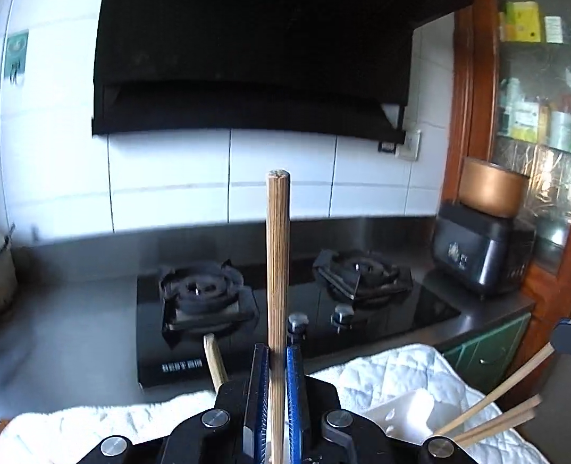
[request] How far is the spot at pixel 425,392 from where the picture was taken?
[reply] It's 10.8 in away.
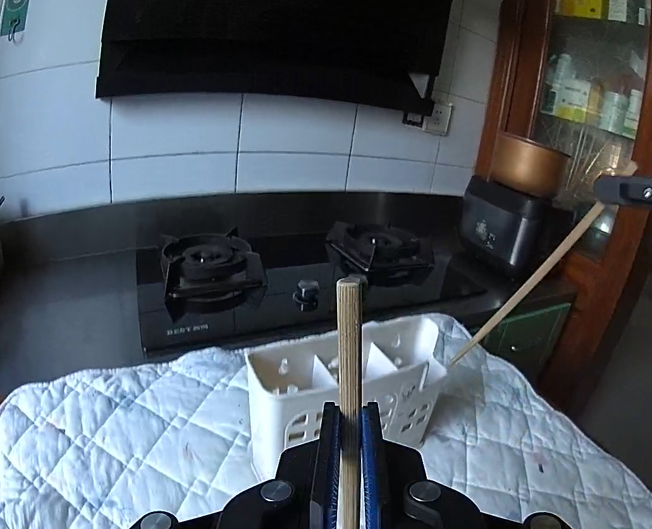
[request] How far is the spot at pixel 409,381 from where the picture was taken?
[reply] It's 12.9 in away.
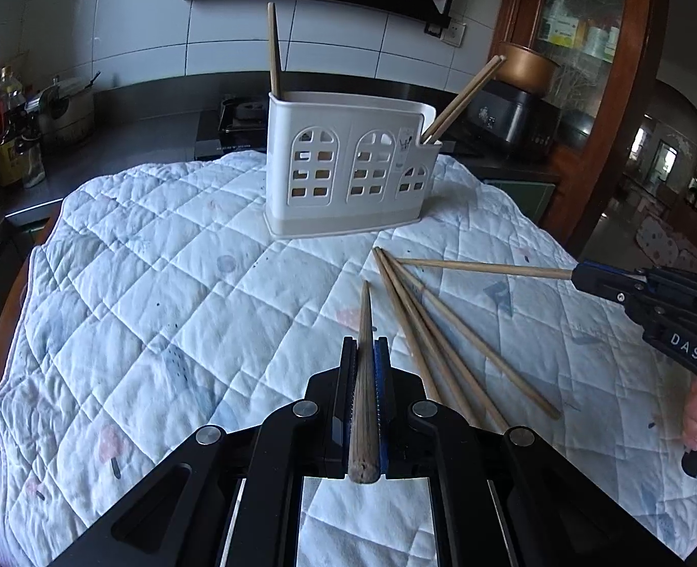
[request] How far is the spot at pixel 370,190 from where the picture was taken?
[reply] It's 13.0 in away.
